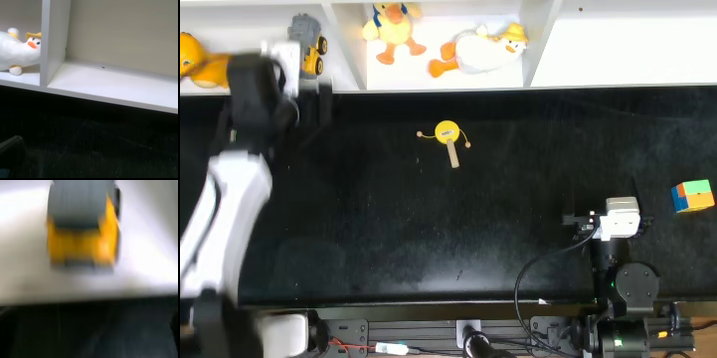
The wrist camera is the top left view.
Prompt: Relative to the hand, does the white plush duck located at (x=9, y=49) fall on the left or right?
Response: left

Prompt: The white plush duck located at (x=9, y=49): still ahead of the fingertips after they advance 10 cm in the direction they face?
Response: yes

